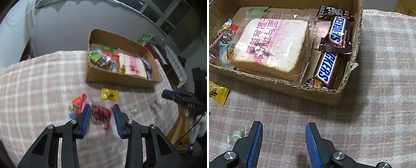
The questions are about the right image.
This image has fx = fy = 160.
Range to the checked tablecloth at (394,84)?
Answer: About 19.6 cm.
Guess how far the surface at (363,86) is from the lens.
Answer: It's 20.0 cm away.
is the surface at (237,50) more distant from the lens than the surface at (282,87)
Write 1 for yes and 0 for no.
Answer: 1
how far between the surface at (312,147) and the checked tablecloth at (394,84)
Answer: My estimate is 15.9 cm.
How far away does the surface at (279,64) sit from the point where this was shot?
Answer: About 18.1 cm from the camera.
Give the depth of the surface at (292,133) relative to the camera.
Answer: 18.7 cm, roughly.
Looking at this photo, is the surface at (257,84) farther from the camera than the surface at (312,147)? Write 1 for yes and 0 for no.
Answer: 1
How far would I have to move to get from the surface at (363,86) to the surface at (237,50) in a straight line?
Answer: Just about 17.7 cm.
